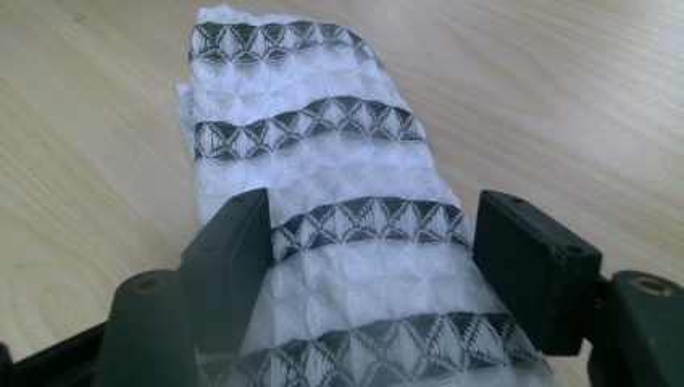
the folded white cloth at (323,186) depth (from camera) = 9.3 cm.
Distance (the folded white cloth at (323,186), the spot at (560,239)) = 5.5 cm.
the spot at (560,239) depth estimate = 6.6 cm.
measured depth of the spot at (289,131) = 10.4 cm.
